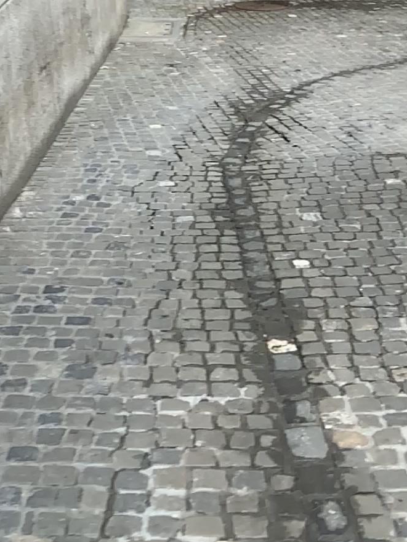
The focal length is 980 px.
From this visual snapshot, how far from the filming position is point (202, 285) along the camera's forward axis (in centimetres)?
423

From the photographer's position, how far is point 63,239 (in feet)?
15.5

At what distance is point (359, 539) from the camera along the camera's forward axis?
2657mm

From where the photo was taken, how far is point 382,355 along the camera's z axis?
358 cm

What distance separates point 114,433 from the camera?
3.13 meters

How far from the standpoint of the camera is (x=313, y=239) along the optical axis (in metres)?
4.66

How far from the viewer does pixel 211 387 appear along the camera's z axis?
11.2 ft
